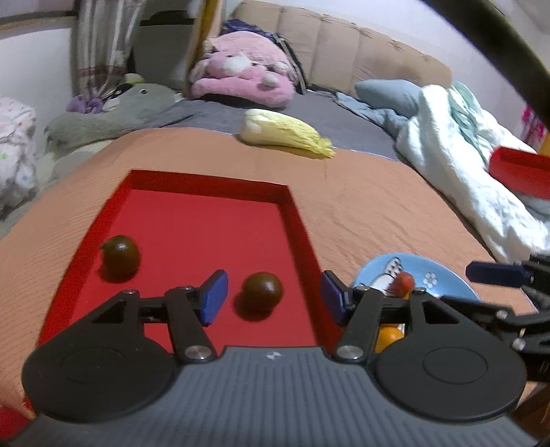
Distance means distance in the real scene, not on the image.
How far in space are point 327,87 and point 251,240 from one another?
1.73 meters

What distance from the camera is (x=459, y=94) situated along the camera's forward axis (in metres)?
0.68

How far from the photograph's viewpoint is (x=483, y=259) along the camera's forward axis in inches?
14.61

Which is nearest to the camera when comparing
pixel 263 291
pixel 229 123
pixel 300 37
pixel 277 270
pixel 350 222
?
pixel 263 291

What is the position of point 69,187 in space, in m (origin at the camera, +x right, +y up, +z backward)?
(-0.326, 0.046, -0.309)

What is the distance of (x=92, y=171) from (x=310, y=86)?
159.3 centimetres

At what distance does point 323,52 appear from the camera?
1.56 metres

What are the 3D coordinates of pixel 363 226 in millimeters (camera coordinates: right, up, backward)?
(135, -15, -379)

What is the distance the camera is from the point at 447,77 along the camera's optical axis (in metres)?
1.60

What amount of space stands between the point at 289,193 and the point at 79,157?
2.487 ft

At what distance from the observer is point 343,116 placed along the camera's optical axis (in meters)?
1.05

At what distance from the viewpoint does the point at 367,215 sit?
15.93 inches

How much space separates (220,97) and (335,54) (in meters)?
1.24

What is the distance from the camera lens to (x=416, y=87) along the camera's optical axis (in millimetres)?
1015

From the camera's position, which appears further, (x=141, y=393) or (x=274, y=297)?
(x=274, y=297)

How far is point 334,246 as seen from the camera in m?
0.33

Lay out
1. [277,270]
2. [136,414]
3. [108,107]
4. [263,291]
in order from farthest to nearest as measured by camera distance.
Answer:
[108,107] > [277,270] > [263,291] > [136,414]

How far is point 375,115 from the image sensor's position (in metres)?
1.14

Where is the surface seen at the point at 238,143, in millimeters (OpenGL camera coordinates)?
(-81, 159, -544)

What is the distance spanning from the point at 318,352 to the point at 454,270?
15.39 inches

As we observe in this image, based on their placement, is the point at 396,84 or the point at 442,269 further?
the point at 396,84

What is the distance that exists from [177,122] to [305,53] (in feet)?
4.66

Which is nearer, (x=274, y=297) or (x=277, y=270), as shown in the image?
(x=274, y=297)
